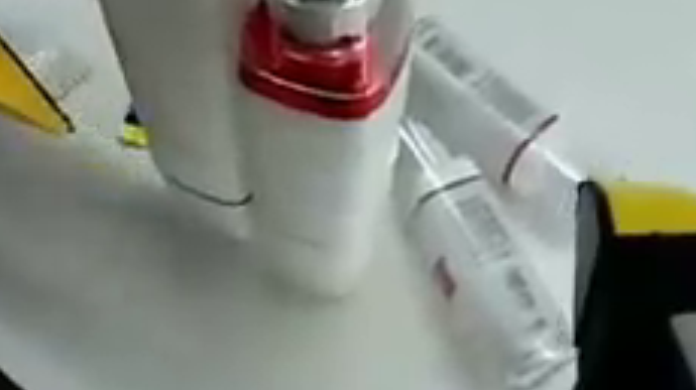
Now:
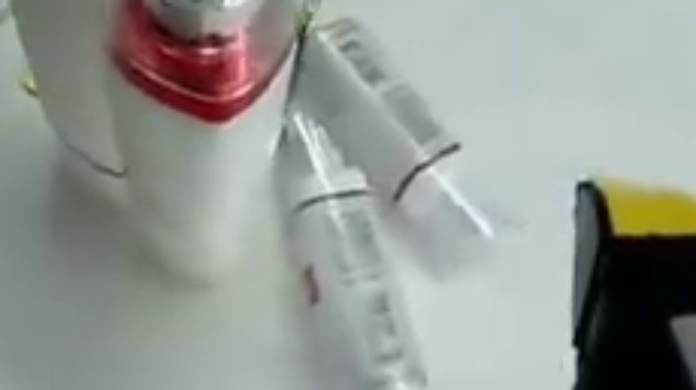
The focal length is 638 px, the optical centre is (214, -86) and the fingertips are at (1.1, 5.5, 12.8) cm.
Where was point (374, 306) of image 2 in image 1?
[509, 282]
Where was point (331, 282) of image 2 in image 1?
[464, 268]
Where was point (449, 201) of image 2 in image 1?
[557, 172]
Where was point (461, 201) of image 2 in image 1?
[568, 171]
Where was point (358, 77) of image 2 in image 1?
[445, 71]
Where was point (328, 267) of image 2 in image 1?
[458, 255]
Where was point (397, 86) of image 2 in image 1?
[484, 74]
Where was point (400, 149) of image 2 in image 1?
[500, 132]
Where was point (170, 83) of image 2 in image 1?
[307, 88]
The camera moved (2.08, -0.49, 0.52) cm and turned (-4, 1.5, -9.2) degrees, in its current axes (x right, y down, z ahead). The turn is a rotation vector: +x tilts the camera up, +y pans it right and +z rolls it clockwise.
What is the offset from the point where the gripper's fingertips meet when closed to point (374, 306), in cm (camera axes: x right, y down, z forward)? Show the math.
Match in image 1: (509, 282)
Lens distortion: too large to triangulate
Depth by eye: about 17.4 cm
Right of the camera: about 5.2 cm
Down from the camera: about 12.7 cm
Offset = (right, down, depth) - fingertips = (5.2, 12.7, 17.4) - (1.1, 5.5, 12.8) = (4.1, 7.2, 4.6) cm
Between the fingers? no
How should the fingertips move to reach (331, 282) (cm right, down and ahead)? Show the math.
Match in image 1: (464, 268)
Lens distortion: too large to triangulate
Depth by eye: about 18.6 cm
Right of the camera: about 3.9 cm
Down from the camera: about 12.4 cm
Offset = (right, down, depth) - fingertips = (3.9, 12.4, 18.6) - (1.1, 5.5, 12.8) = (2.8, 6.9, 5.8) cm
Between the fingers? no
